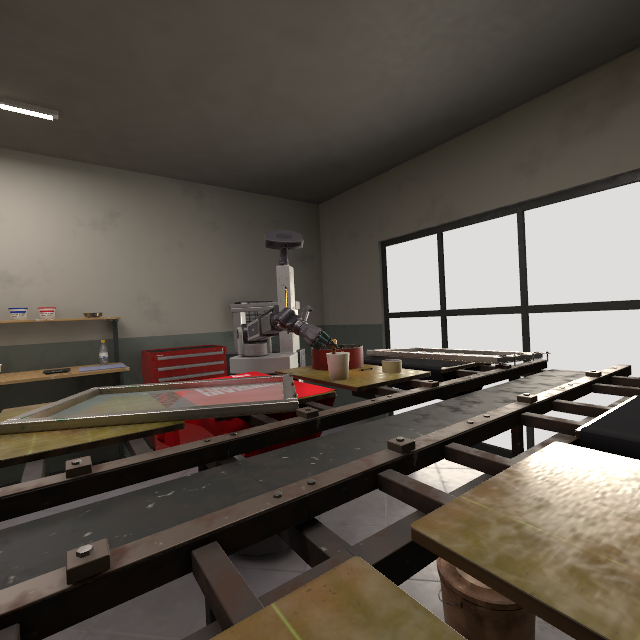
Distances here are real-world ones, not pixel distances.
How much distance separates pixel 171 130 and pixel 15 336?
82.23 inches

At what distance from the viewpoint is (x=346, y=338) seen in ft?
14.336

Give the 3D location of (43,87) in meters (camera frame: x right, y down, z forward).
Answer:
(-1.699, -1.429, 2.181)

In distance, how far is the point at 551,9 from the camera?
5.869 ft

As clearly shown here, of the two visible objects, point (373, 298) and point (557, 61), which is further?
point (373, 298)

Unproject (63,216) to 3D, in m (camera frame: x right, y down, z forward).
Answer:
(-2.239, -0.903, 3.098)

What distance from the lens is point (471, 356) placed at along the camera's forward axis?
4.908ft

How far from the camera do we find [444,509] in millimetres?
435

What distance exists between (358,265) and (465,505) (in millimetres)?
3806

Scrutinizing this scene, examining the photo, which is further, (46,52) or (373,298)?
(373,298)

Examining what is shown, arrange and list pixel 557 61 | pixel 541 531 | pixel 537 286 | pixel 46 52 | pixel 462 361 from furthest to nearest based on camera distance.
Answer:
1. pixel 537 286
2. pixel 557 61
3. pixel 46 52
4. pixel 462 361
5. pixel 541 531

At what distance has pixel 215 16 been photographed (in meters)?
1.734

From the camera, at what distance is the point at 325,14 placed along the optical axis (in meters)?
1.754

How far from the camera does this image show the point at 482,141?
287.3 cm

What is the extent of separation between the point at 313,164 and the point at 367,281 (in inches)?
53.52

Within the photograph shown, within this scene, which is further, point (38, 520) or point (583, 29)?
point (583, 29)

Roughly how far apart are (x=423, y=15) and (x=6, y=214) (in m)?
3.322

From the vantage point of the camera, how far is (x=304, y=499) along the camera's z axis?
0.498 m

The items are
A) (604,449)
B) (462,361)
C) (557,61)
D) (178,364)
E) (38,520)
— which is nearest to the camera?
(38,520)

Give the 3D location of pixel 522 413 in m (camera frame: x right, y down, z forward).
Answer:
(0.497, 0.229, 0.871)

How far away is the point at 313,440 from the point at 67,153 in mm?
3489

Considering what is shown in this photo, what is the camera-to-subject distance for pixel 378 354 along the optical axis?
6.246ft

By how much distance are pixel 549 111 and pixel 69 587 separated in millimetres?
3298
